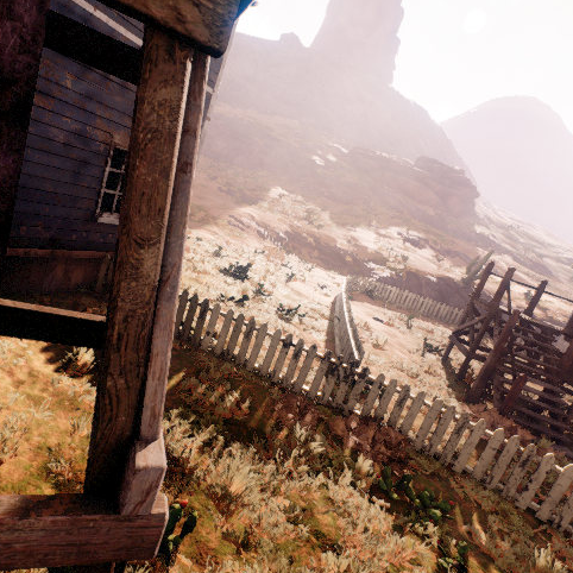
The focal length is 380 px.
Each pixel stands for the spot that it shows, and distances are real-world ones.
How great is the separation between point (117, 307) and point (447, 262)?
33.7 m

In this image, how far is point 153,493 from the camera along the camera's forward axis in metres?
1.08

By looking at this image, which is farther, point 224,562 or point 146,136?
point 224,562

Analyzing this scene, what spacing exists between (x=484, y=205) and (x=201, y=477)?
8315 cm

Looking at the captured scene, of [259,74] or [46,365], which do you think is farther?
[259,74]

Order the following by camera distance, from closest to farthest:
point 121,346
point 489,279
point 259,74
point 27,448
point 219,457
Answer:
point 121,346 → point 27,448 → point 219,457 → point 489,279 → point 259,74

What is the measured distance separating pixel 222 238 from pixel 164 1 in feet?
72.4

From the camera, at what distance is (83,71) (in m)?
6.19

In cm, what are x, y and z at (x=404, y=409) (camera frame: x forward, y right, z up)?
(840, 256, -269)

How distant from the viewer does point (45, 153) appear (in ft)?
20.2

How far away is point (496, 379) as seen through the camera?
9673 millimetres

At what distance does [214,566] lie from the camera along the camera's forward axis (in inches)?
133

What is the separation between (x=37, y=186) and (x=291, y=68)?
232ft

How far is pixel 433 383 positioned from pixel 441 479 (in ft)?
13.8

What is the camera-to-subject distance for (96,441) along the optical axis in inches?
42.9

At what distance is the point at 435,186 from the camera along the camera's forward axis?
159ft

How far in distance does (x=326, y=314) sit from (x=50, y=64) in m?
10.4

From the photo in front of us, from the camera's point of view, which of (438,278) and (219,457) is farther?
(438,278)

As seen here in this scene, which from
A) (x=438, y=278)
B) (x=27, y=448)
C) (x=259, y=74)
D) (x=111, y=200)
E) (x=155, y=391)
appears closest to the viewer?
(x=155, y=391)

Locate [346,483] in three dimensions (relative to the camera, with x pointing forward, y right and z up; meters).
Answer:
(5.20, 0.81, -2.68)

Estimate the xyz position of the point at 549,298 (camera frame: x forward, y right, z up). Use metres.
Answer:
(29.90, 19.88, -0.97)

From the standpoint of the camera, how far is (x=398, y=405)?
22.2 feet

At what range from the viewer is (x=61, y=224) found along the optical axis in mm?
6844
